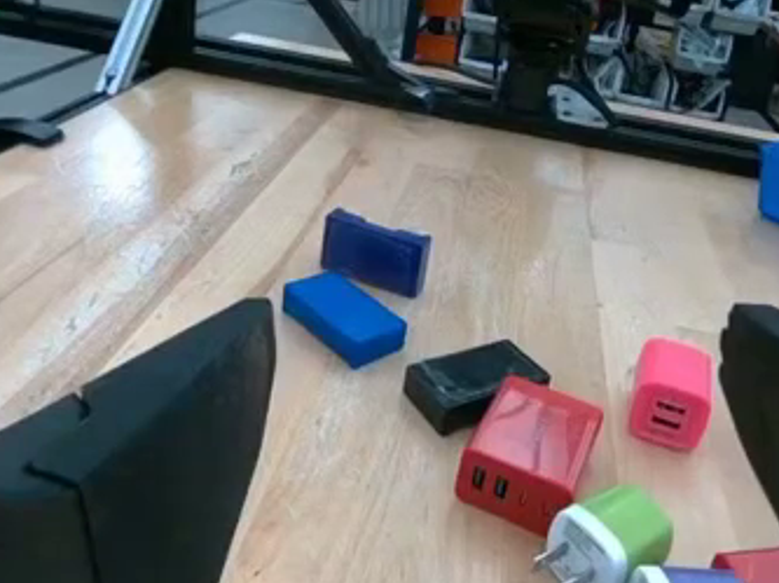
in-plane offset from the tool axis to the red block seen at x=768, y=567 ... 10.9 cm right; 15.4 cm down
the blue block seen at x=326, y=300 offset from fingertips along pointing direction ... 25.1 cm
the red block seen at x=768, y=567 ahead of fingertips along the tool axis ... 10.2 cm
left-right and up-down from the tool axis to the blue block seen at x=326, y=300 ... 5.9 cm left; 13.0 cm down
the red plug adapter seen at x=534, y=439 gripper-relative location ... 3.4 cm right; 13.8 cm down; 15.1 cm forward
